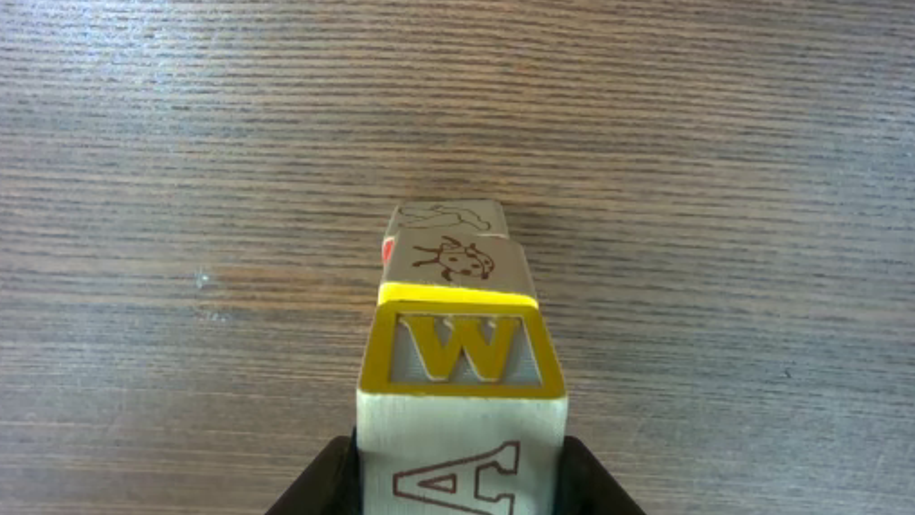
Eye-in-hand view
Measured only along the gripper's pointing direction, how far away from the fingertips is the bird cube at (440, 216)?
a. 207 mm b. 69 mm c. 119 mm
b. 69 mm
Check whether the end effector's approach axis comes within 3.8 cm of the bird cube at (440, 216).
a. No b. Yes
b. Yes
